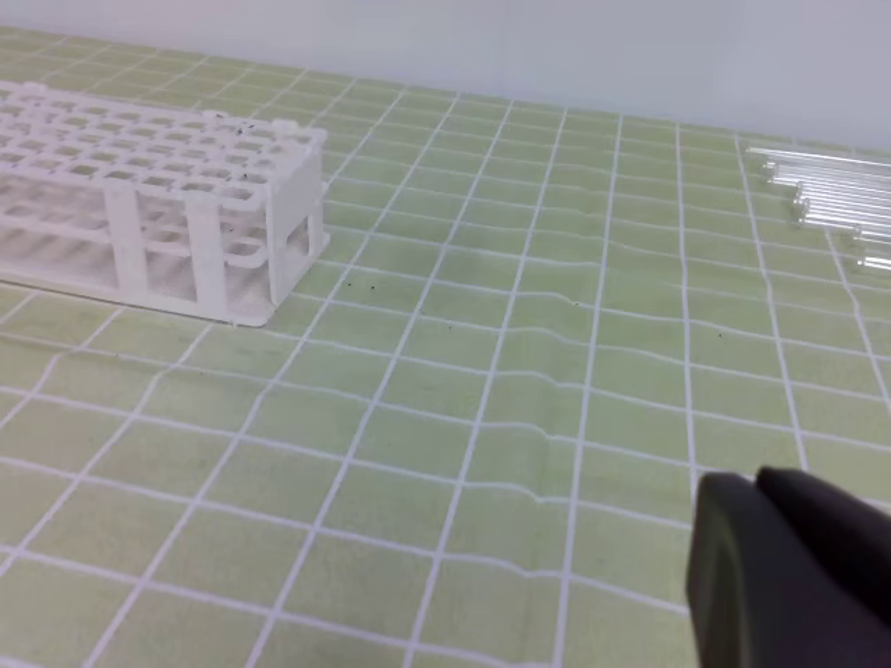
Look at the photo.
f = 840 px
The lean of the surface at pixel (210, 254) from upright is 1°.
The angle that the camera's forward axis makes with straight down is 57°.
